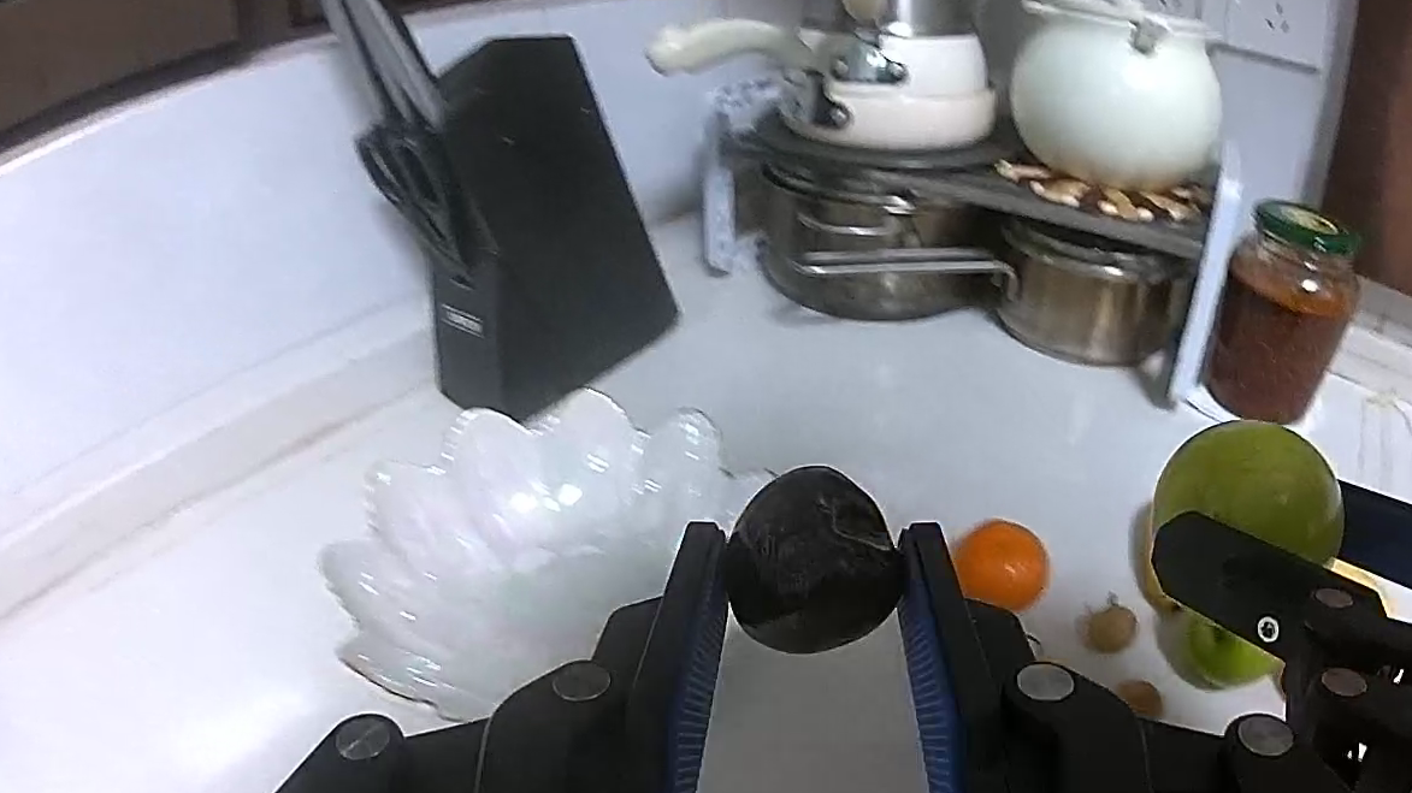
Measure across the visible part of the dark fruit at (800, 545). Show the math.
Physical size ≈ 2.9 cm
Opposite edges: (775, 479), (838, 645)
Apparent size = √((838 − 775)² + (645 − 479)²) = 178 px
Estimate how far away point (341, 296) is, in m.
0.428
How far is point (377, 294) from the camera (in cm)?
45.0
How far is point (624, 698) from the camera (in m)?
0.076
